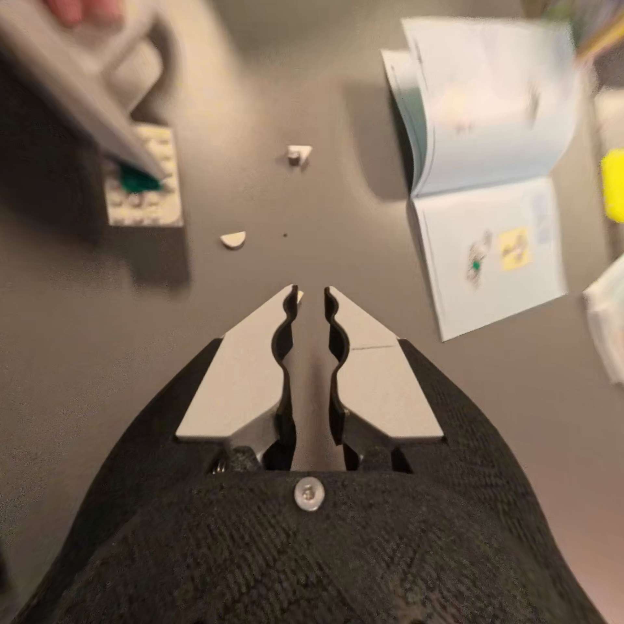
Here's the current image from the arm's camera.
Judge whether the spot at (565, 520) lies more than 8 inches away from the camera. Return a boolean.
true

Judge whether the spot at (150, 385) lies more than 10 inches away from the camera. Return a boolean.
false

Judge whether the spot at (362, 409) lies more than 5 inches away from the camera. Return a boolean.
false

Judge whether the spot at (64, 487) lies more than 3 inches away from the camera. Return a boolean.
true

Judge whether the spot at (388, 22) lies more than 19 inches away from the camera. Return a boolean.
false

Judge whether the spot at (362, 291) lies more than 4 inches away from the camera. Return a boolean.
true

